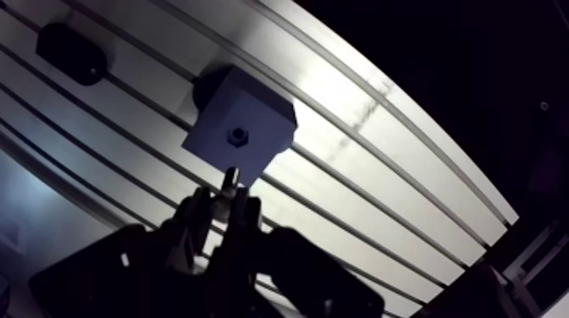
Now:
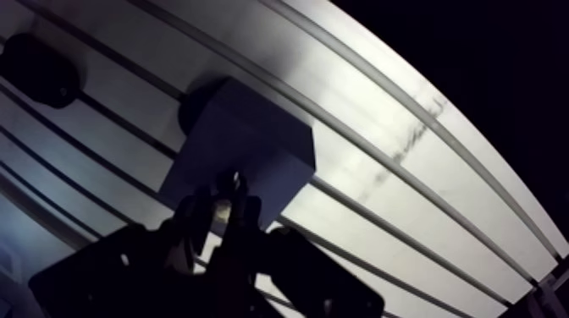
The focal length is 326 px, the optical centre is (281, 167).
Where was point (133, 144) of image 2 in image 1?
[150, 116]
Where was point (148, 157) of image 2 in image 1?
[162, 127]
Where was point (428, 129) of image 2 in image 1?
[379, 105]
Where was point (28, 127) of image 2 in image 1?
[54, 102]
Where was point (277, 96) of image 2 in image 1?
[267, 80]
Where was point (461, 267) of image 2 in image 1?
[416, 225]
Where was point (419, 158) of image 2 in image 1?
[373, 128]
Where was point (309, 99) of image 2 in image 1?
[290, 82]
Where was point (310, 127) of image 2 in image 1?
[291, 103]
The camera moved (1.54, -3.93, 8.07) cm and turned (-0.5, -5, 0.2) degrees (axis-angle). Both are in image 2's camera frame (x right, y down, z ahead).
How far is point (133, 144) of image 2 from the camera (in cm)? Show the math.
Match in image 1: (150, 116)
Lens distortion: too large to triangulate
Depth by eye ≈ 26.7 cm
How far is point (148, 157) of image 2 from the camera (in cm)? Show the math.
Match in image 1: (162, 127)
Lens distortion: too large to triangulate
Depth by eye ≈ 27.2 cm
